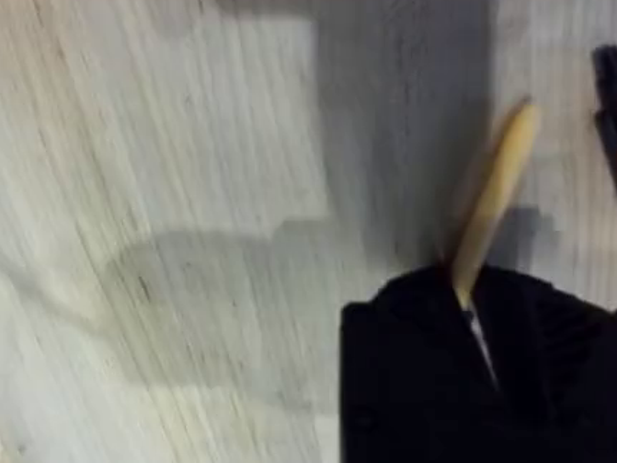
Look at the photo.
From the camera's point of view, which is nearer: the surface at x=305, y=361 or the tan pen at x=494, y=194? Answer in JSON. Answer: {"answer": "tan pen at x=494, y=194"}
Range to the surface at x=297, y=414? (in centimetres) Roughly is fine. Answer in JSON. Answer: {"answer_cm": 23}
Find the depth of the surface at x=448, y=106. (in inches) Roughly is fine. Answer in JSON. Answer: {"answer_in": 7}
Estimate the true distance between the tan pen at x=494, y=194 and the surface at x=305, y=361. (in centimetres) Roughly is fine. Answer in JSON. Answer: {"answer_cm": 10}
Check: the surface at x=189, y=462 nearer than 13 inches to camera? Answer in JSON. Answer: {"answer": true}
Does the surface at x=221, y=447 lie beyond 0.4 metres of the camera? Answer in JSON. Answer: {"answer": false}
